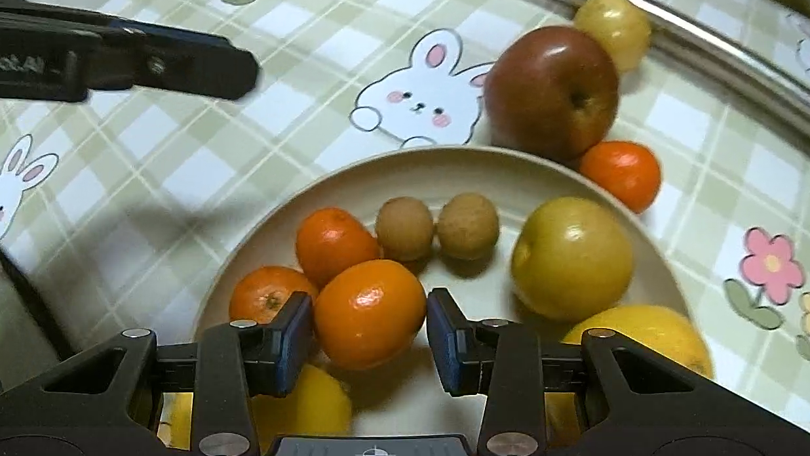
For this image, determine the depth of the larger yellow fruit at <572, 256>. Use cm. Just the number. -> 16.2
how wide the orange at <371, 310> is (cm)? Just the number. -> 3.6
Work out whether the tangerine at <622, 168> or the orange at <371, 310> is the more distant one. -> tangerine
Please report the distance between the lens and the dark red apple at <550, 94>. Use cm. Just the number. -> 19.9
